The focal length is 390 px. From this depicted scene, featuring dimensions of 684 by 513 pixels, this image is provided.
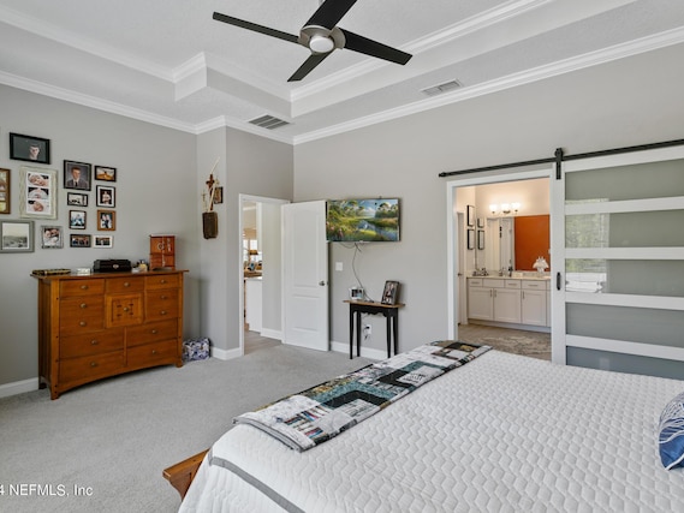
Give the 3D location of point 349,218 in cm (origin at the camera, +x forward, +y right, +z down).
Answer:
(478, 9, -48)

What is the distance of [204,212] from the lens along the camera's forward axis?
16.5 feet

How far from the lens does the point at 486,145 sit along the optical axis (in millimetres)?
3912

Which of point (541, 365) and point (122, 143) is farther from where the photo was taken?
point (122, 143)

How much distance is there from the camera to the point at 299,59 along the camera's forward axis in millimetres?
3851

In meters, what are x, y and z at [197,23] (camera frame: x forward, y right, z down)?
(3.24, -1.20, -1.95)

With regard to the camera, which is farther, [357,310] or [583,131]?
[357,310]

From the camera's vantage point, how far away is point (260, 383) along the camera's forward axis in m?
3.92

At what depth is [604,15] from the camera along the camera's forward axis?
2718 millimetres

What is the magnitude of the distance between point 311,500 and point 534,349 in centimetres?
490

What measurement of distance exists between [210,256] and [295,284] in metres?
1.17

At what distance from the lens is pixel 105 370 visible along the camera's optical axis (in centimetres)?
386

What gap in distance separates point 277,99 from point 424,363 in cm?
356

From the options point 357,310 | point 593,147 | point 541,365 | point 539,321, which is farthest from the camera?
point 539,321

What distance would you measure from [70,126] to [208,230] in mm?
1738

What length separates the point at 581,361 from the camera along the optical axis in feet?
11.3

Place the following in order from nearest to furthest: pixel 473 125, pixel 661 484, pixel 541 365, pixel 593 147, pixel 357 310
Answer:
pixel 661 484 → pixel 541 365 → pixel 593 147 → pixel 473 125 → pixel 357 310

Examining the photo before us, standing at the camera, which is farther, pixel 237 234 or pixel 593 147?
pixel 237 234

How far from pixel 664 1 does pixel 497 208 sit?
15.0 feet

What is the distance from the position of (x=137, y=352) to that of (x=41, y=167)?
81.6 inches

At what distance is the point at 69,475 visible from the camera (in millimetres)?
2341

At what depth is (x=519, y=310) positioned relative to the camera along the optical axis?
6208mm

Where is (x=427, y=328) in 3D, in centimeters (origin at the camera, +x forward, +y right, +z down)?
(433, 96, 81)
